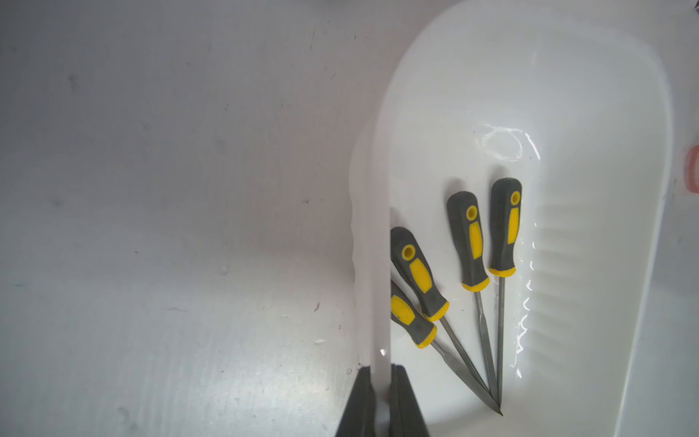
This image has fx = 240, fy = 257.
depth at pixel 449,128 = 0.152 m
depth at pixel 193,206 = 0.120 m
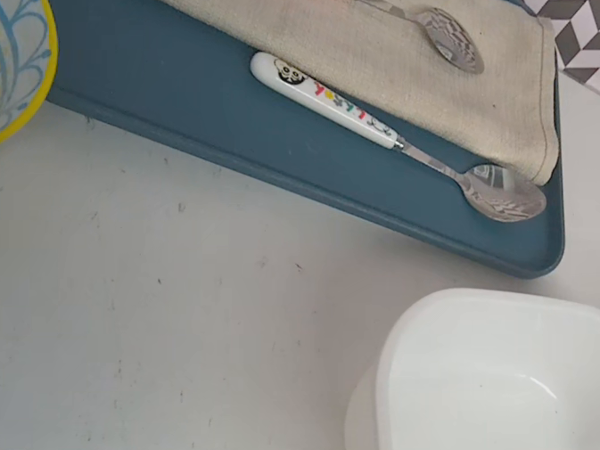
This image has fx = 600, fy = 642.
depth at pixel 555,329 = 0.293 m
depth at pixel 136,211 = 0.300 m
